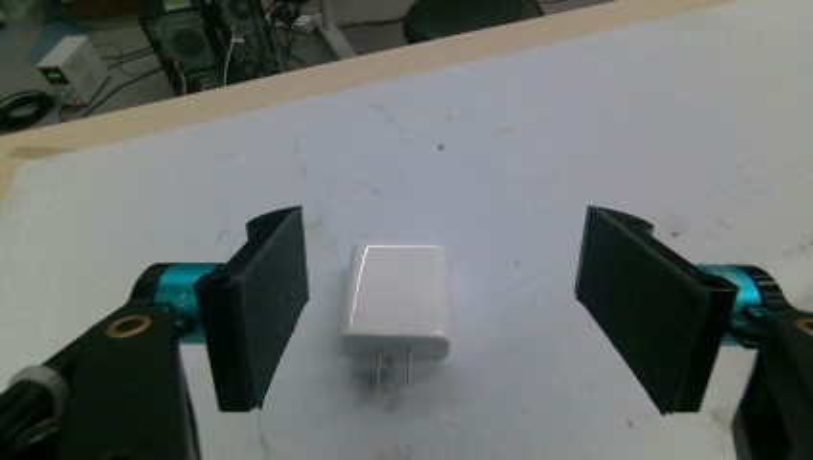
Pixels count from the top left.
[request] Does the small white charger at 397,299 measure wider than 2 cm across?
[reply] yep
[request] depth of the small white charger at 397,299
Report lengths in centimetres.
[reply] 18.2 cm
